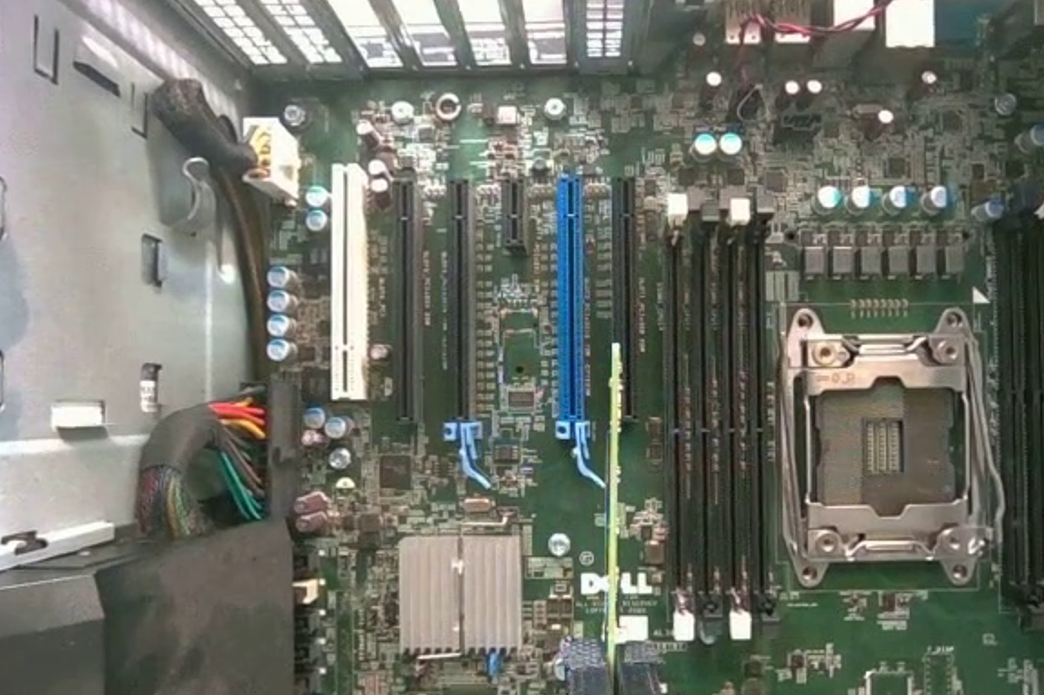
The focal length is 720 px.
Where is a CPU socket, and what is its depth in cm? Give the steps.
Location: (885, 445)
Endpoints: (883, 335), (886, 562)
Span in the image = sqrt((886 - 883)**2 + (562 - 335)**2) = 227 px
Actual span ~ 8.4 cm
Depth = focal length * actual span / span in the image = 720 * 8.4 / 227 = 26.6 cm
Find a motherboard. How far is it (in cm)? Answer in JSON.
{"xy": [905, 681], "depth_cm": 26.6}
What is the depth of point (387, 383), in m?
0.270
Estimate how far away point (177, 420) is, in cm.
21.1
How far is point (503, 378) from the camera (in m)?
0.271
